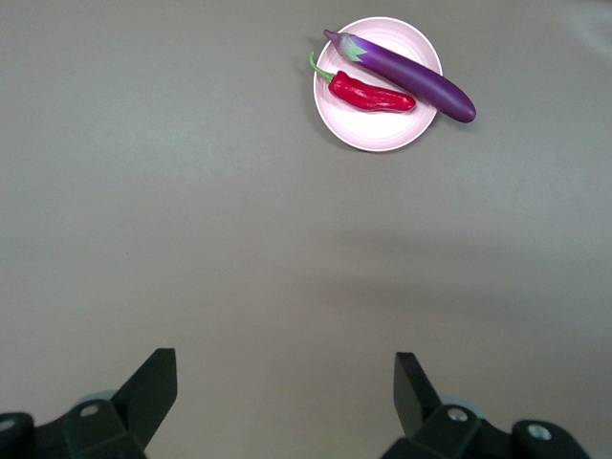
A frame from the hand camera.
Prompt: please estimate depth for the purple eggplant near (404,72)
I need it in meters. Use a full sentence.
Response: From the lens, the purple eggplant near (404,72) is about 0.535 m away.

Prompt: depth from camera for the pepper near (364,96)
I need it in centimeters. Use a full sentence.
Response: Along the camera's viewing axis, the pepper near (364,96) is 55.2 cm out.

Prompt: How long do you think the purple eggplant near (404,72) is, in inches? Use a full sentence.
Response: Taking its longest dimension, the purple eggplant near (404,72) measures about 9.9 in.

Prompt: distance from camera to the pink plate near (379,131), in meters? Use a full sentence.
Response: Seen from the camera, the pink plate near (379,131) lies at a depth of 0.590 m.

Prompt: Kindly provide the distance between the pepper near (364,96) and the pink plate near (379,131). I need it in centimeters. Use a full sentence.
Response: The actual distance between the pepper near (364,96) and the pink plate near (379,131) is close to 6.4 cm.

